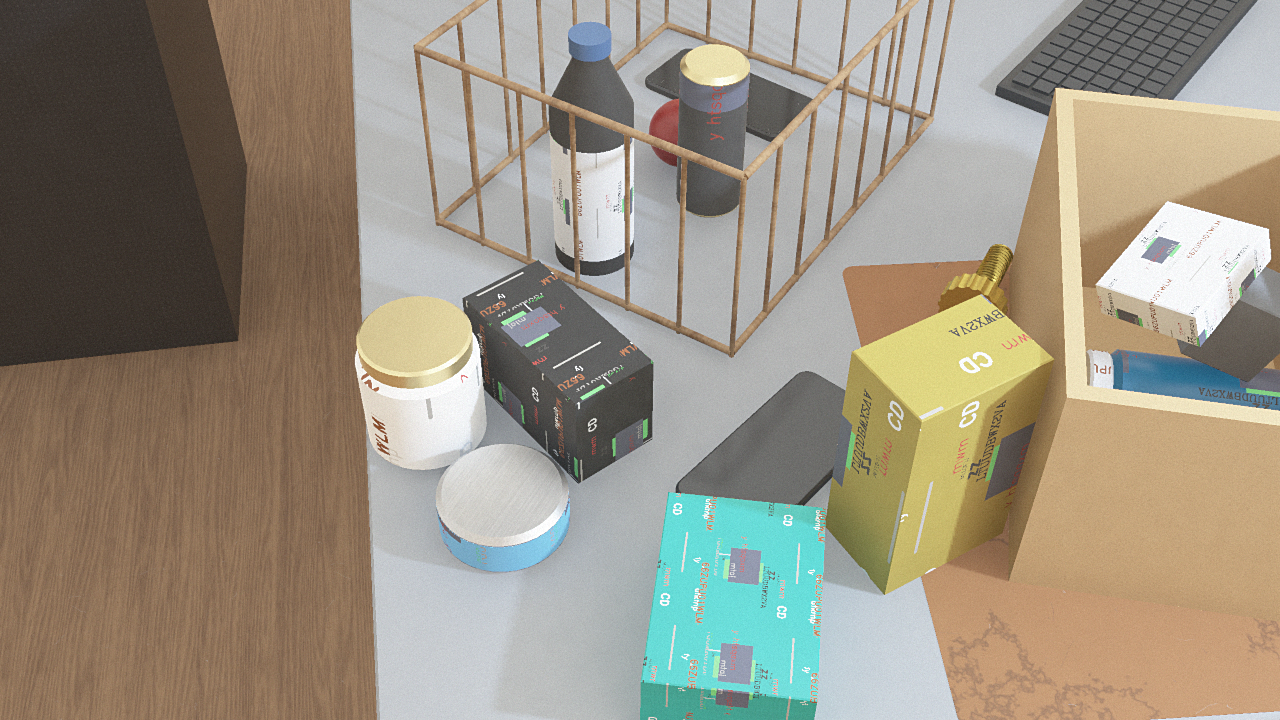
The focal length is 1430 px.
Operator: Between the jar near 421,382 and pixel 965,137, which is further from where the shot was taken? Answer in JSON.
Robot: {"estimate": "pixel 965,137"}
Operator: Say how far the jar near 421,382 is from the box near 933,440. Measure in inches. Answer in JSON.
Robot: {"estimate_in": 13}
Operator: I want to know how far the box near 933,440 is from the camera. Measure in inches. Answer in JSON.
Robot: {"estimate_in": 32}
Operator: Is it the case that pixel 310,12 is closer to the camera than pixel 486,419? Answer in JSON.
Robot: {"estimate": false}
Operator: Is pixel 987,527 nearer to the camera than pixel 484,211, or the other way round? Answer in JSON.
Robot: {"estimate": "pixel 987,527"}
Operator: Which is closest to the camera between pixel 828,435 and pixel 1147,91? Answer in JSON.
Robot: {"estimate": "pixel 828,435"}
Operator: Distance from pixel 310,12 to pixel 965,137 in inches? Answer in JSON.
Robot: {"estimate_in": 75}
